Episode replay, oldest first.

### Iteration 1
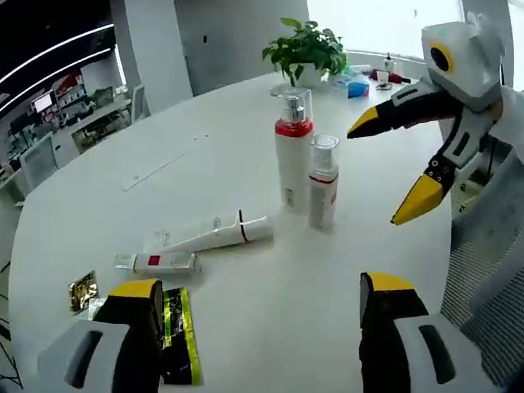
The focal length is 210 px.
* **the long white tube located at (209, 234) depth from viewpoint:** 26 cm

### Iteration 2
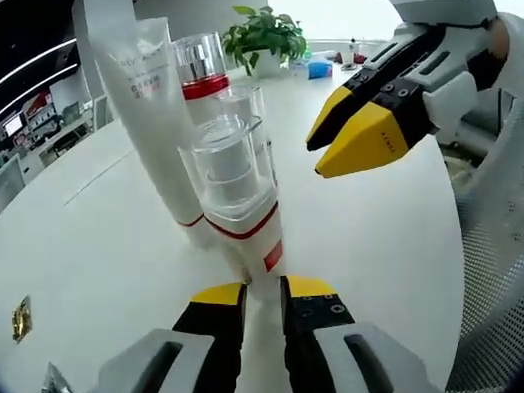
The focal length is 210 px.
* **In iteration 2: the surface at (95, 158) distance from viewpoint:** 43 cm
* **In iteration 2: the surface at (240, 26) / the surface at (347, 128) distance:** 88 cm
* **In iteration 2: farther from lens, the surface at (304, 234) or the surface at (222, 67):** the surface at (304, 234)
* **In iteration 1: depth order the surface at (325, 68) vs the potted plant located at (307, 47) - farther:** the surface at (325, 68)
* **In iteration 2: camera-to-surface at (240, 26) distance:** 66 cm
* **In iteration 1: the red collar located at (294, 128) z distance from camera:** 22 cm
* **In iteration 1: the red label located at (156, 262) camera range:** 22 cm
